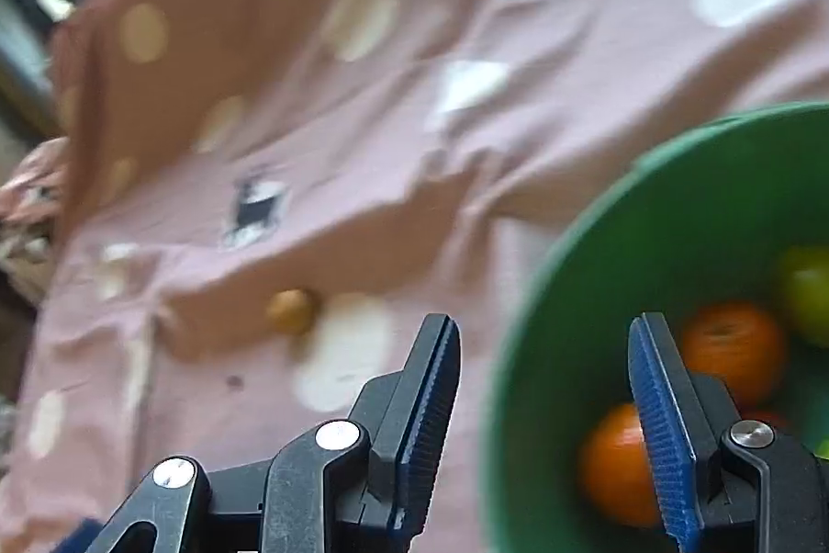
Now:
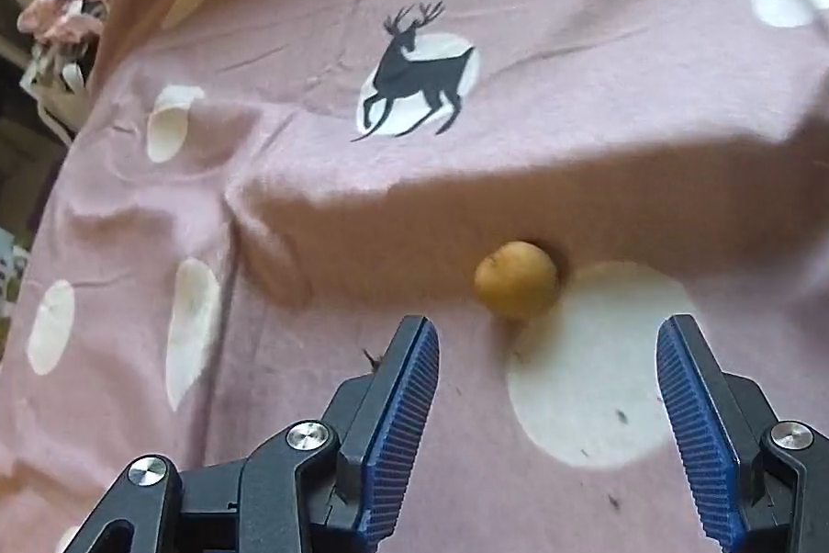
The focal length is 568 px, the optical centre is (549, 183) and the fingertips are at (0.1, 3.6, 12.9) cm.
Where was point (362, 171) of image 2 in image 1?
[214, 268]
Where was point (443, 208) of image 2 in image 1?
[254, 281]
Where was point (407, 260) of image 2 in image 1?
[242, 317]
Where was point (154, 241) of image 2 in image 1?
[110, 344]
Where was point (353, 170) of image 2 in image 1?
[210, 269]
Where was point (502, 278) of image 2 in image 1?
[277, 311]
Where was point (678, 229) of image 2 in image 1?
[369, 265]
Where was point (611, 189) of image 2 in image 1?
[331, 250]
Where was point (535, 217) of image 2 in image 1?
[298, 275]
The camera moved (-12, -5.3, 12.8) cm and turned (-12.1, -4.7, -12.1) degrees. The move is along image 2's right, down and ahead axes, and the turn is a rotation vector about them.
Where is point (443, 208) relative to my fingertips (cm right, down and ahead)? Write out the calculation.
Same point in image 1: (254, 281)
Lens distortion: too large to triangulate
Depth: about 20.1 cm
Right of the camera = (x - centre x) * depth / focal length = (443 - 549) * 20.1 / 568 = -3.8 cm
Down from the camera = (y - centre y) * depth / focal length = (208 - 183) * 20.1 / 568 = 0.9 cm
Offset = (right, down, depth) - fingertips = (-3.8, 0.9, 20.1) - (0.1, 3.6, 12.9) = (-3.9, -2.7, 7.2) cm
If I closed now, would that point be between the fingertips? no
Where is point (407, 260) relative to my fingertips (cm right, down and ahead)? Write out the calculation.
Same point in image 1: (242, 317)
Lens distortion: too large to triangulate
Depth: about 21.0 cm
Right of the camera: about -5.4 cm
Down from the camera: about 2.9 cm
Offset = (right, down, depth) - fingertips = (-5.4, 2.9, 21.0) - (0.1, 3.6, 12.9) = (-5.5, -0.7, 8.1) cm
If I closed now, would that point be between the fingertips? no
